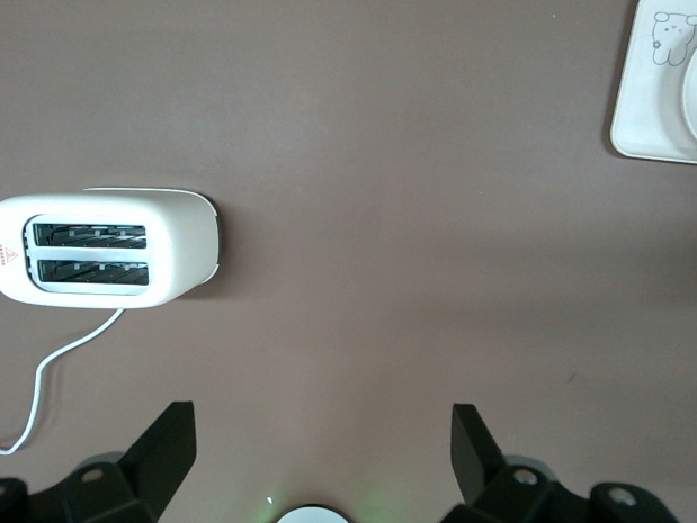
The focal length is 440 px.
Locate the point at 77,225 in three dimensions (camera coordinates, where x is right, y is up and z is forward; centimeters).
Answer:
(-32.8, 4.4, 52.6)

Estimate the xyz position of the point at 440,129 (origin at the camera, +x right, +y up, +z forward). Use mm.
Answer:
(127, 181, 600)

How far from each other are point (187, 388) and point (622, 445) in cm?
68.8

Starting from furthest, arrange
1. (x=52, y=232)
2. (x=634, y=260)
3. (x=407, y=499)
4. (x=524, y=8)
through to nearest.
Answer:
1. (x=407, y=499)
2. (x=634, y=260)
3. (x=524, y=8)
4. (x=52, y=232)

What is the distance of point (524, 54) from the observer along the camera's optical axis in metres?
0.579

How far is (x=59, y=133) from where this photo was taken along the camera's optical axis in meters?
0.619

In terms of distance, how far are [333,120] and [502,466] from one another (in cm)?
55.2

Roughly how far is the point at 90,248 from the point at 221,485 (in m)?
0.448

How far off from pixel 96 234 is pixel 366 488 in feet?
1.810

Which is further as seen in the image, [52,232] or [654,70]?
[654,70]

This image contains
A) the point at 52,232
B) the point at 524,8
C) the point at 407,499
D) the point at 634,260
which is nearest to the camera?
the point at 52,232

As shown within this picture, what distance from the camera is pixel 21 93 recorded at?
2.006 feet

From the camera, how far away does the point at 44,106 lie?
613 millimetres

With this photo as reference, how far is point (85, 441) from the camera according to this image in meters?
0.706

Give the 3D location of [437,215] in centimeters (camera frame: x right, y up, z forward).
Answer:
(12.6, 6.6, 62.1)

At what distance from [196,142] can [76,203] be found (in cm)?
19.0

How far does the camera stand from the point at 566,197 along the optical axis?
610 millimetres

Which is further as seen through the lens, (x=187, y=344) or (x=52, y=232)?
(x=187, y=344)

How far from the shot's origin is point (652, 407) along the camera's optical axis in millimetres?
661

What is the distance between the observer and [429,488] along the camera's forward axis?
699 millimetres

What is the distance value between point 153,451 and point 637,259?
0.690 m

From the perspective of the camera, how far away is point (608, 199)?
608 millimetres

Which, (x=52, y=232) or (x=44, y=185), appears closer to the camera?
(x=52, y=232)
